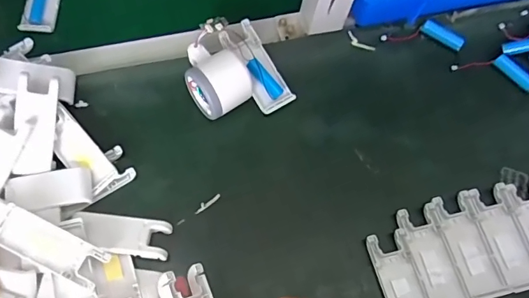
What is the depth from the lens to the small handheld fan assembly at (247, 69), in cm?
47.4
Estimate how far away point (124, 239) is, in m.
0.43
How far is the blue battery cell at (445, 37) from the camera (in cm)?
51.1
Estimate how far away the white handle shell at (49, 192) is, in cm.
44.6
